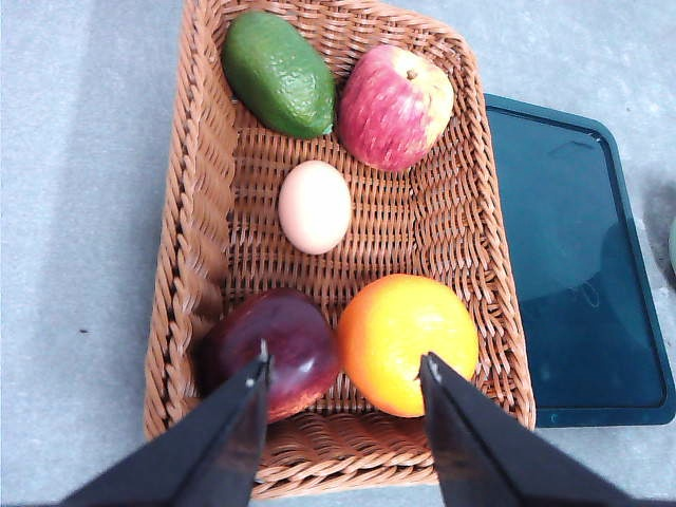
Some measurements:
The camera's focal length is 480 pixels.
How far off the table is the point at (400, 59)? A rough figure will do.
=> Its height is 8 cm.
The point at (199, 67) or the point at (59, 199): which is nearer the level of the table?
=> The point at (59, 199) is lower.
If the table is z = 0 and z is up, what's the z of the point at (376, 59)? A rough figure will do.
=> It's 8 cm up.
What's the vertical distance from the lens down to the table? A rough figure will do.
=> It's 29 cm up.
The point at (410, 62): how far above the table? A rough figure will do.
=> It's 8 cm up.
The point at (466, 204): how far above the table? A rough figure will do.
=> Its height is 5 cm.
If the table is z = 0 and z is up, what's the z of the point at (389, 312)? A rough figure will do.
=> Its height is 7 cm.
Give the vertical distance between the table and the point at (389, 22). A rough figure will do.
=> It's 6 cm up.
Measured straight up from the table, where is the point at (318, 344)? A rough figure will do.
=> It's 7 cm up.
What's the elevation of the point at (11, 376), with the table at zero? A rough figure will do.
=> It's 0 cm up.
